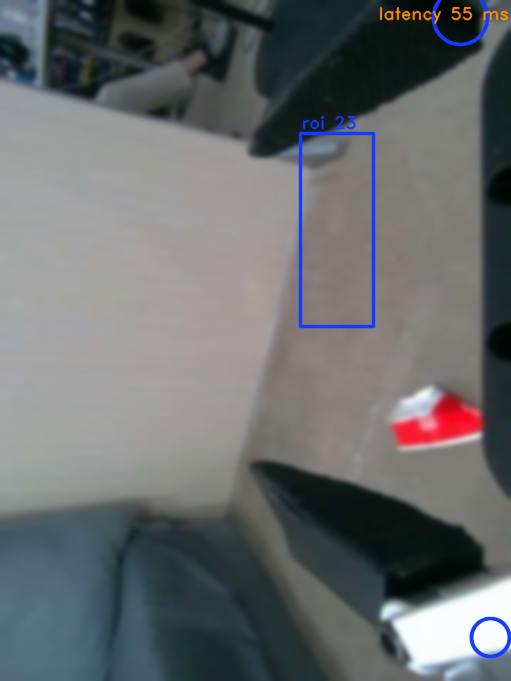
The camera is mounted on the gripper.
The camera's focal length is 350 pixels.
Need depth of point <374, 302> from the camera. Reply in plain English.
804 millimeters from the camera.
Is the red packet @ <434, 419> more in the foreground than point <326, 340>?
yes
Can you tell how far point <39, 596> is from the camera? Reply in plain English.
It's roughly 925 millimeters from the lens.
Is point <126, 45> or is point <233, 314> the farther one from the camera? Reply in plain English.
Point <126, 45> is further away.
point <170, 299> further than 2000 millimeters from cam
no
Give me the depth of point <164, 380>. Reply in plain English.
1066 millimeters from the camera.
